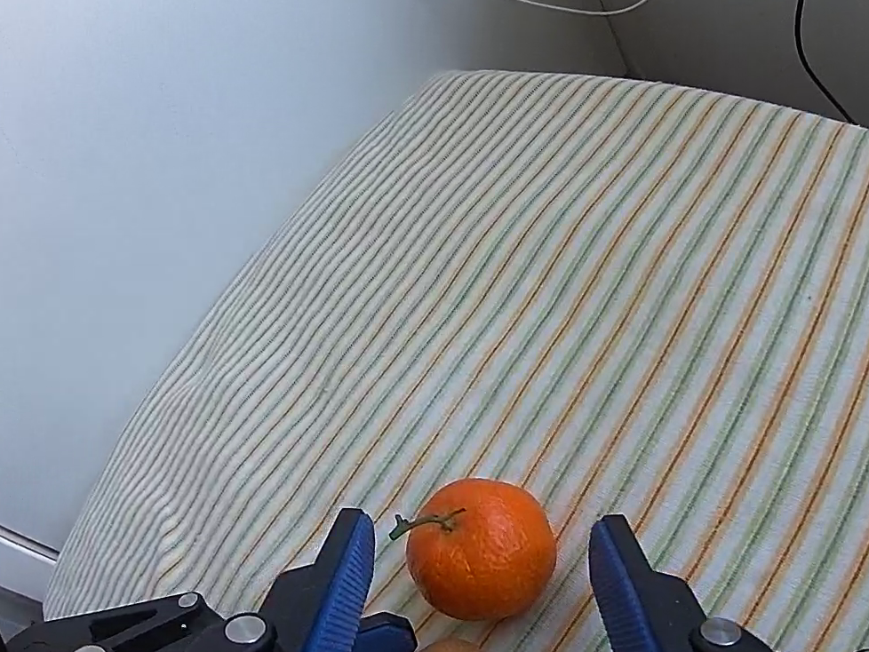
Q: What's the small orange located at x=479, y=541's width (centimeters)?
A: 3
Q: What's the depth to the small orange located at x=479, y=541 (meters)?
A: 0.11
